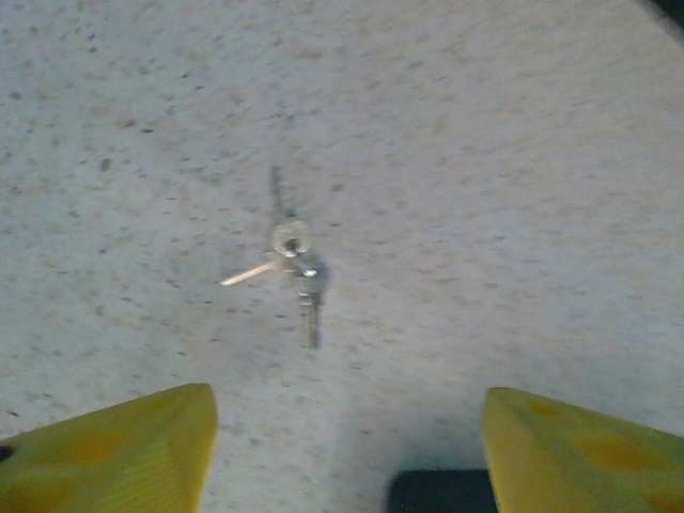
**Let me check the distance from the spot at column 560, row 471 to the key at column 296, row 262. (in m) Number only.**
0.138

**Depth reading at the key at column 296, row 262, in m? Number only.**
0.185

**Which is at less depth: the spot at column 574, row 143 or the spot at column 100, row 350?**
spot at column 100, row 350

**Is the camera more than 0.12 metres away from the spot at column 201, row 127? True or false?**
true

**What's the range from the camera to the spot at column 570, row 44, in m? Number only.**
0.236

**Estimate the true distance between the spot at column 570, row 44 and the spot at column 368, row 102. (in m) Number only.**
0.134

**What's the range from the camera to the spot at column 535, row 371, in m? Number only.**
0.223

